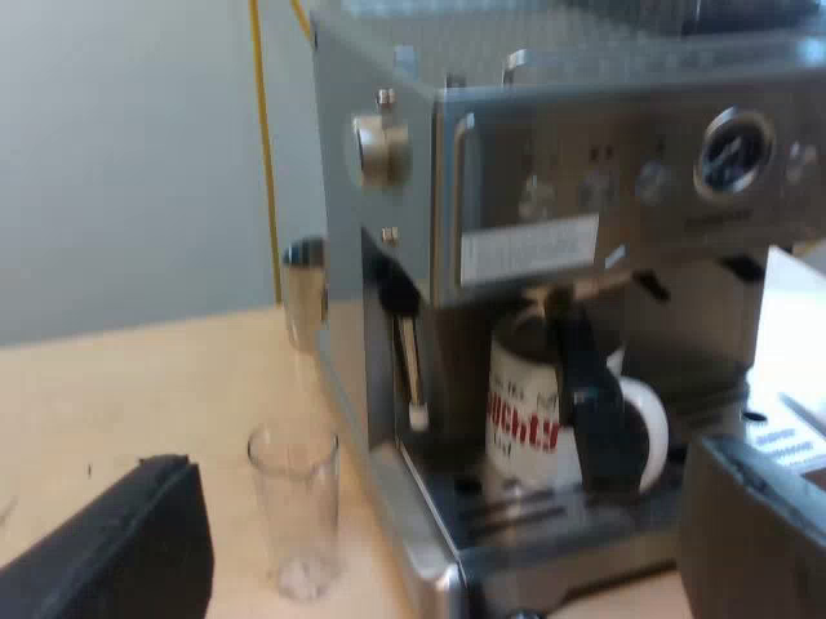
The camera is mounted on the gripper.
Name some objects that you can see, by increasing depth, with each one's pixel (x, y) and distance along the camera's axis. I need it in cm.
silver espresso machine: [647, 161]; 35.9 cm
clear drinking glass: [296, 477]; 43.0 cm
white mug: [527, 441]; 47.8 cm
stainless steel cup: [303, 262]; 68.9 cm

